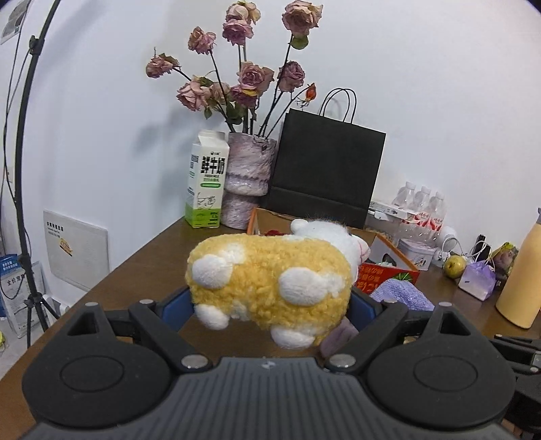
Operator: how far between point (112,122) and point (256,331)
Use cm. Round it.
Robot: 80
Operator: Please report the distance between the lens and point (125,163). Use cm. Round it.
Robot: 72
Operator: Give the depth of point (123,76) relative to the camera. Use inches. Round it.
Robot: 25
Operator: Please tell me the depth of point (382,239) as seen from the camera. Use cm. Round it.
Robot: 58
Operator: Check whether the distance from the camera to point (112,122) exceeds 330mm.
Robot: yes
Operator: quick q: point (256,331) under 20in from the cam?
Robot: yes
